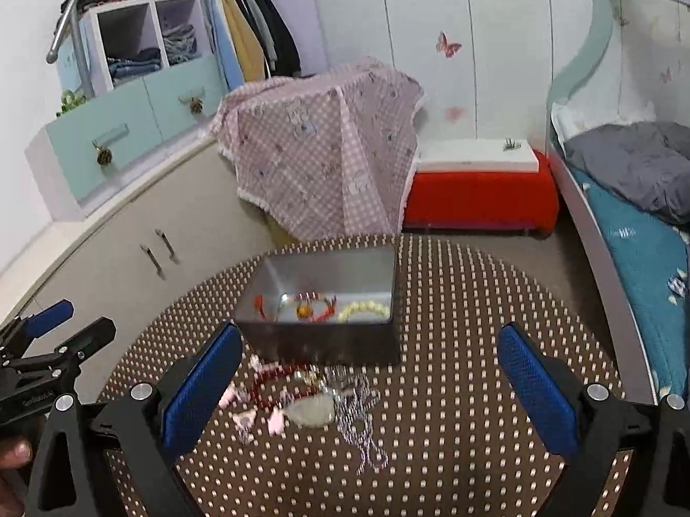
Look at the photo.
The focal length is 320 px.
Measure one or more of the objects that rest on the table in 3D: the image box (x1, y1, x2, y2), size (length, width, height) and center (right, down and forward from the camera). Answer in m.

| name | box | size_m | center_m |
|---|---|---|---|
| gray metal box | [233, 246, 401, 366] | [0.151, 0.101, 0.064] | [-0.021, 0.049, 0.310] |

